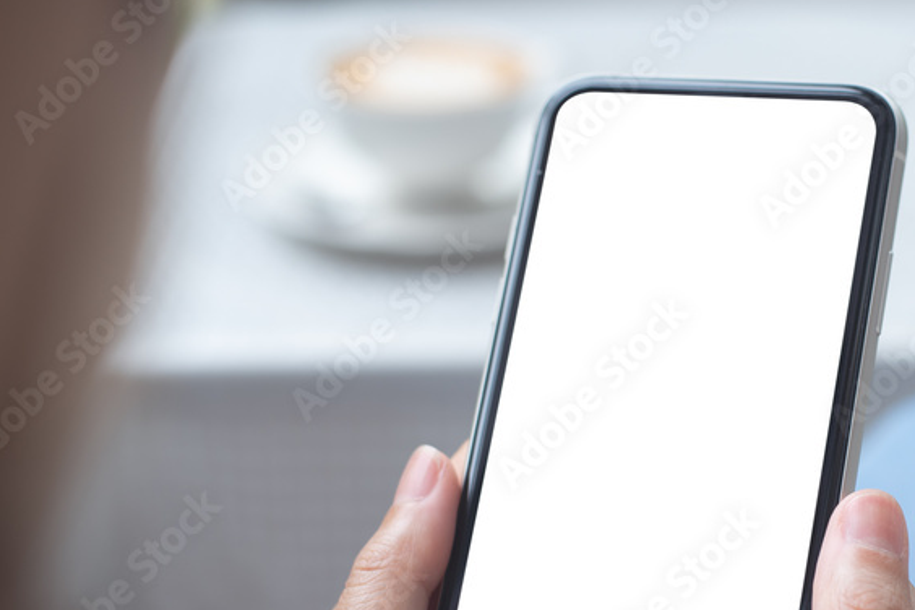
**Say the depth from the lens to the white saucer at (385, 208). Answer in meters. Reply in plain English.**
The white saucer at (385, 208) has a depth from the camera of 0.954 m.

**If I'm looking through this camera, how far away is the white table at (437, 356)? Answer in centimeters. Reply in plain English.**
The distance between the lens and the white table at (437, 356) is 85.0 cm.

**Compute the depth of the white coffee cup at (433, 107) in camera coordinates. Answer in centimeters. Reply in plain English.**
From the viewpoint of this photo, the white coffee cup at (433, 107) is 93.1 cm away.

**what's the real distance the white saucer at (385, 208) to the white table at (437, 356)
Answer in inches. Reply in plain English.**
The distance from the white saucer at (385, 208) to the white table at (437, 356) is 5.3 in.

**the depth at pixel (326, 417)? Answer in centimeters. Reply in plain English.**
Pixel (326, 417) is at a depth of 85.5 cm.

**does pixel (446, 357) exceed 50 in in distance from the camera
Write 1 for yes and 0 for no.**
0

